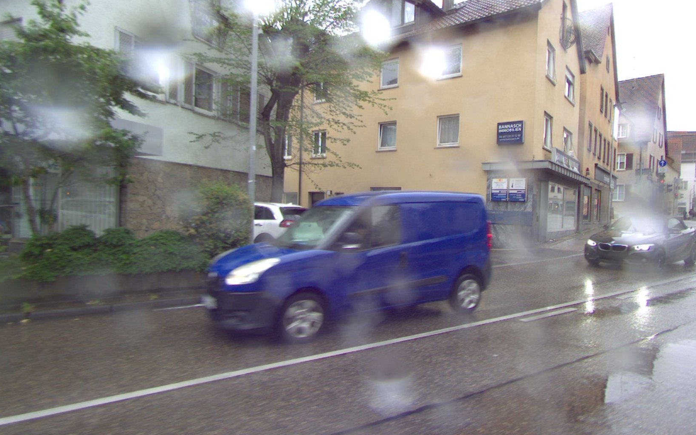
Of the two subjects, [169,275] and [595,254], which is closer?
[169,275]

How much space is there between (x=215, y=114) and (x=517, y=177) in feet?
36.5

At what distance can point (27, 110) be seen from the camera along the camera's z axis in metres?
6.64

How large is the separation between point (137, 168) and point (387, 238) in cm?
856

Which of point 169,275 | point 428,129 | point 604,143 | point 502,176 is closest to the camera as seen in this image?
point 169,275

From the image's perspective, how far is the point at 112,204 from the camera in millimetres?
11294

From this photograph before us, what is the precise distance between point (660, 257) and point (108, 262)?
1284cm

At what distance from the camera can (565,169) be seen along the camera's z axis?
1763cm

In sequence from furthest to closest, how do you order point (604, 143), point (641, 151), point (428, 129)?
1. point (641, 151)
2. point (604, 143)
3. point (428, 129)

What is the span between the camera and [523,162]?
15466 millimetres

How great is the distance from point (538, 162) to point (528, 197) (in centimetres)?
129

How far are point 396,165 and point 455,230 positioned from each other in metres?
13.3

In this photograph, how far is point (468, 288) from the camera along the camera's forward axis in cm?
630

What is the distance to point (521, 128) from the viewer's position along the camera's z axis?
15604 millimetres

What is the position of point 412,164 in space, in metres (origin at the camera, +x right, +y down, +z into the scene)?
(2.91, -2.28, 18.70)

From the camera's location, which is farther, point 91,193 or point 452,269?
point 91,193

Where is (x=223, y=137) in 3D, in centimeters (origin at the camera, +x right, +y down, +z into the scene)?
(-393, -244, 1333)

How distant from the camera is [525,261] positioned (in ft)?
39.0

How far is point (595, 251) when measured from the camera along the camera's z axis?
1148 cm

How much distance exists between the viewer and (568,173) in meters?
18.1

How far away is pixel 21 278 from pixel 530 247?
557 inches

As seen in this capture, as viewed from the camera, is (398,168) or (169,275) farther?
(398,168)

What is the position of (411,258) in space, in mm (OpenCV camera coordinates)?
(866, 527, 5633)
